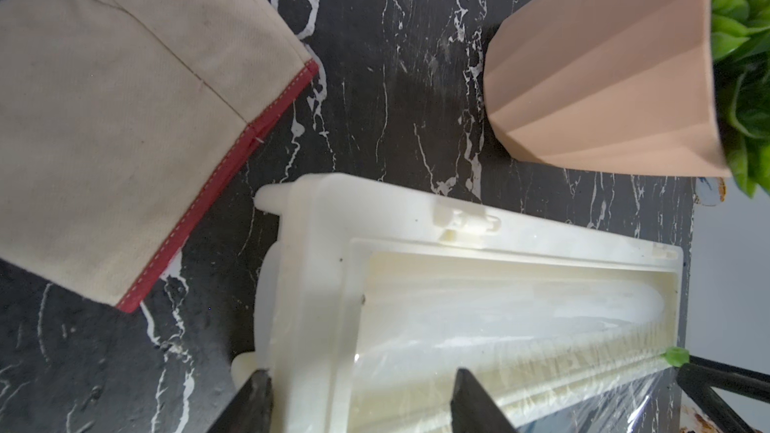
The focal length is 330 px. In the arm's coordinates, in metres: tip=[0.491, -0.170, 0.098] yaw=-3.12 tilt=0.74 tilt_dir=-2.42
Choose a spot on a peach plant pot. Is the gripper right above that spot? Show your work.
Peach plant pot: pixel (600, 70)
Where the gripper would land: (268, 308)
Offset right in the picture ≈ 0.139 m
Offset up in the picture ≈ 0.110 m
Picture right, in the arm's axes = (cos(yaw), sin(yaw)) = (cos(-3.12), sin(-3.12)) = (-1.000, -0.022)
Picture up, in the arm's axes = (-sin(yaw), cos(yaw)) = (0.022, -1.000)
Move = offset right × picture right + offset up × picture up = 0.139 × (-1.000, -0.022) + 0.110 × (0.022, -1.000) = (-0.137, -0.113) m
New position = tip + move = (0.491, -0.170) + (-0.137, -0.113) = (0.354, -0.283) m
Length of the move = √((-0.137)² + (-0.113)²) = 0.178 m
Lined up (within 0.02 m)? 0.178 ≥ 0.02, so no
